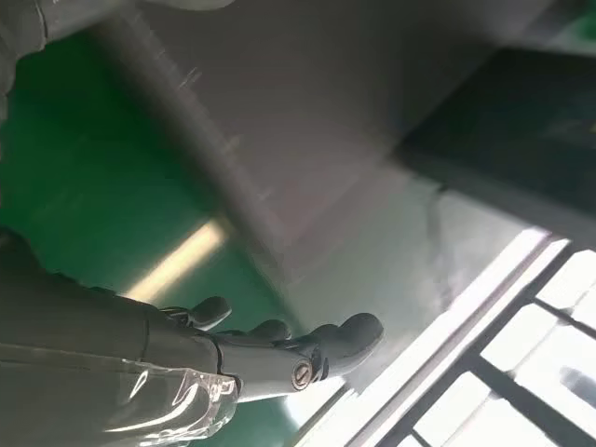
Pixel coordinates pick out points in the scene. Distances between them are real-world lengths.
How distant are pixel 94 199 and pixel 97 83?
0.07m

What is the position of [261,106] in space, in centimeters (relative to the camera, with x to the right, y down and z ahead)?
(-1.6, -5.1, 18.1)

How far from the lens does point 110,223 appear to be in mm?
258

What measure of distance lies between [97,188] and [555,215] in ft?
0.81

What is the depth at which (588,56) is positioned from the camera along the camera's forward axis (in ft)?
0.79

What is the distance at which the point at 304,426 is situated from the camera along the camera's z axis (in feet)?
1.55

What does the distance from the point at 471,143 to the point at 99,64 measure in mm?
209

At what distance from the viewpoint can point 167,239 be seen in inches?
11.05

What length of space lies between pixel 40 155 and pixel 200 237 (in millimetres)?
111

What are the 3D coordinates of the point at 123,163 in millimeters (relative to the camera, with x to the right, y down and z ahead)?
(-104, -36, 242)

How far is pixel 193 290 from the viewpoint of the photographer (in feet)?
1.02

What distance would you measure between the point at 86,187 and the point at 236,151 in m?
0.11

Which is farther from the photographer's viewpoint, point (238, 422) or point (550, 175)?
point (238, 422)

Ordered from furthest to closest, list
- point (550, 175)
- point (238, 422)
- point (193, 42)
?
point (238, 422) > point (550, 175) > point (193, 42)

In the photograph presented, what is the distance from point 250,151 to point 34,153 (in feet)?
0.41

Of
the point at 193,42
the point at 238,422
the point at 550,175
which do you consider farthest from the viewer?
the point at 238,422

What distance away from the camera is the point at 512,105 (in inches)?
9.57

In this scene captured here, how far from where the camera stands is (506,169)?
9.03 inches

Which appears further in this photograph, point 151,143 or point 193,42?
point 151,143

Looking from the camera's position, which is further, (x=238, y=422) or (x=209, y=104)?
(x=238, y=422)

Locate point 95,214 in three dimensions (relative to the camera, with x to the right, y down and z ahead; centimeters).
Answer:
(-12.6, -0.6, 25.1)

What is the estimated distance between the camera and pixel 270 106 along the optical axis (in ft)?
0.60

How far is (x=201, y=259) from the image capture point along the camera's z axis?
0.983ft
